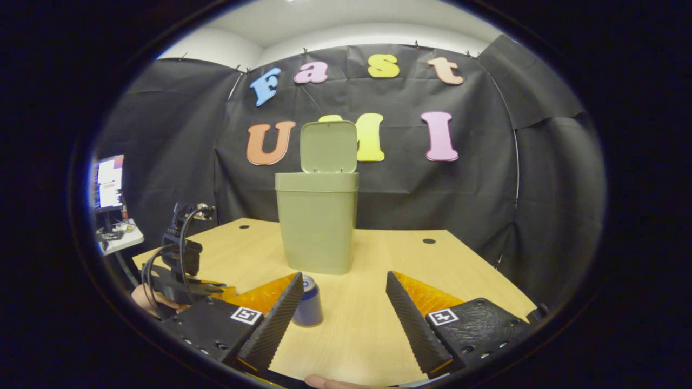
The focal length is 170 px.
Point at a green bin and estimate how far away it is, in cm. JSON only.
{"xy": [318, 190], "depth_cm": 38.1}
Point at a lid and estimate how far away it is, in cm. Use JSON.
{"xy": [327, 136], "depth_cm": 53.8}
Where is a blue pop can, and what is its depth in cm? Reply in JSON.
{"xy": [308, 317], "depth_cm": 22.2}
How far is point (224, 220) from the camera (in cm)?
95.0
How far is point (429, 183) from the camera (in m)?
0.769
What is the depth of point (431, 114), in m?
0.702
